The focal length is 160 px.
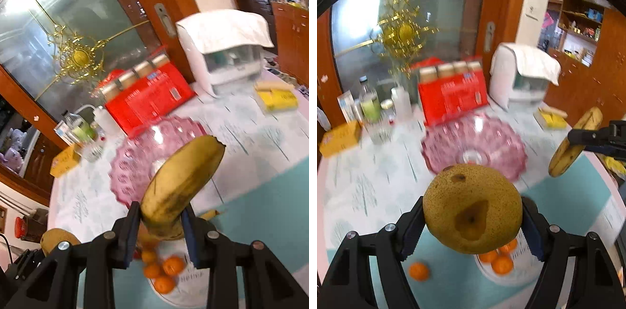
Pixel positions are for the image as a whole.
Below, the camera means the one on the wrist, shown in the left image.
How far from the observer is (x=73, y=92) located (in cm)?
59.0

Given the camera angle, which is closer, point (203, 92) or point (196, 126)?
point (196, 126)

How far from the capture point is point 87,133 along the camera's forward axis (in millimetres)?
620

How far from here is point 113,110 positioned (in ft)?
1.573

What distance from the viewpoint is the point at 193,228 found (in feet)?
0.271

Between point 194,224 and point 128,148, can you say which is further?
point 128,148

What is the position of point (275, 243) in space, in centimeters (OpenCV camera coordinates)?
(24.8, 17.8, 20.5)

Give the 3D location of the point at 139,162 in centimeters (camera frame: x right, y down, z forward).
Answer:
(-4.2, 2.3, 45.6)

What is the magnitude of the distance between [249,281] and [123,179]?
38.9 cm

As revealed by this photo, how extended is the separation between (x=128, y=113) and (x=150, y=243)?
38.6 centimetres

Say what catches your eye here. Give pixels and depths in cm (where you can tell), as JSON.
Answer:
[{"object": "spotted banana", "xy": [183, 179], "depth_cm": 8.7}, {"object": "yellow pack", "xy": [277, 98], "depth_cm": 32.6}, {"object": "pear", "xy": [55, 240]}, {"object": "pink glass bowl", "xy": [132, 165]}]

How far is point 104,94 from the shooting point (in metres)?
0.464

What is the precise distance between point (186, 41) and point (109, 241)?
50.7 centimetres

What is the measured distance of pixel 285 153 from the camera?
292 millimetres

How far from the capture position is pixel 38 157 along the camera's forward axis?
130.3cm

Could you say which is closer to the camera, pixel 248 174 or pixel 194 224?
pixel 194 224

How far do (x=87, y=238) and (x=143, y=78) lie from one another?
1.758ft

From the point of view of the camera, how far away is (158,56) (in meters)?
0.457
